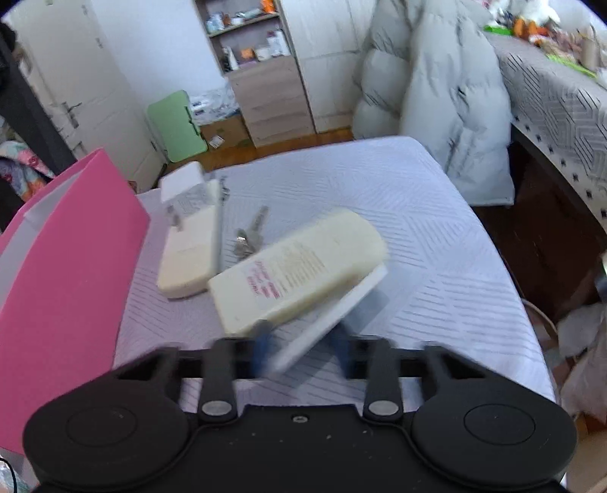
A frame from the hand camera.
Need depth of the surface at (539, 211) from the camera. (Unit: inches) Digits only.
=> 21.9
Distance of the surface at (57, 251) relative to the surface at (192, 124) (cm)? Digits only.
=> 223.7
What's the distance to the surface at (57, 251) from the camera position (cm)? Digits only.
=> 15.4
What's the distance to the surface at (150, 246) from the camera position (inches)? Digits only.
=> 10.6
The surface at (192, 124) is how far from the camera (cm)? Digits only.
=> 197.0
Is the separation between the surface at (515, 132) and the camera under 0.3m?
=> nope
